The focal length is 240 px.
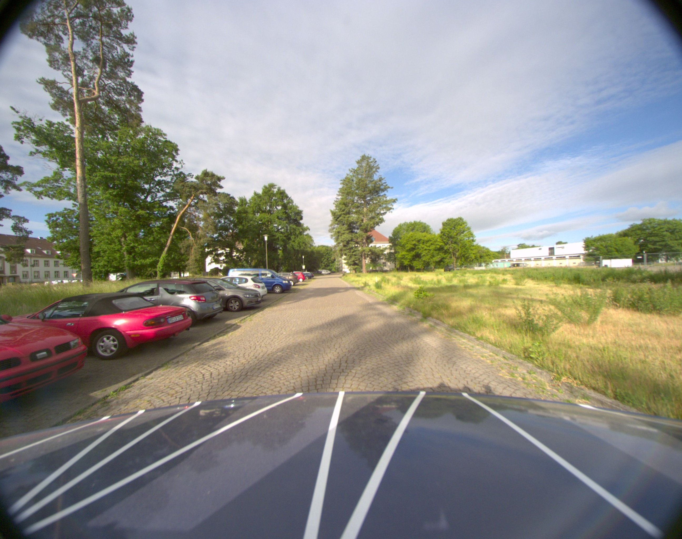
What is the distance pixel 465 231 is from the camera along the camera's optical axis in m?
47.4

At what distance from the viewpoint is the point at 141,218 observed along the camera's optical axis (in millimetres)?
38301

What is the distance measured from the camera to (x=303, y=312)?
32.0ft

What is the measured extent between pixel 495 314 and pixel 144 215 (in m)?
51.5

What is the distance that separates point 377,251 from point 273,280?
40698 millimetres

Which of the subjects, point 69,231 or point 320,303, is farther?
point 69,231

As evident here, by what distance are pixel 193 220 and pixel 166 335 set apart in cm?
4466

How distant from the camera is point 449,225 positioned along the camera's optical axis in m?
48.3

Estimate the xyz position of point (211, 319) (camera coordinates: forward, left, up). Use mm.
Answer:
(7691, 4202, -1505)

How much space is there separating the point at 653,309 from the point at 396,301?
24.7ft

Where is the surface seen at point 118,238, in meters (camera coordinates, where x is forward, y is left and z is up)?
(36.33, 33.95, 5.03)

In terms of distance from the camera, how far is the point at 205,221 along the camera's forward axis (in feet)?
131

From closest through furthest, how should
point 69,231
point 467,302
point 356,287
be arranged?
point 467,302, point 356,287, point 69,231

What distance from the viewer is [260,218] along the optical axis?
204ft

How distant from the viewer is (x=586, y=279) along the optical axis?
46.1ft

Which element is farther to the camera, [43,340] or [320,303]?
[320,303]

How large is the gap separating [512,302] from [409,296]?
4275 mm

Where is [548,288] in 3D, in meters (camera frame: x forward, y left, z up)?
(14.26, -12.30, -0.94)

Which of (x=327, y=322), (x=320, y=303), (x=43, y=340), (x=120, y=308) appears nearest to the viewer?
(x=43, y=340)

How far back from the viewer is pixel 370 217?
57057 millimetres

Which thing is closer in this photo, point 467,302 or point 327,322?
point 327,322

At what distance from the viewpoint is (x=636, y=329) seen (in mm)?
5609

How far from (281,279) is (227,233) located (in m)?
49.2
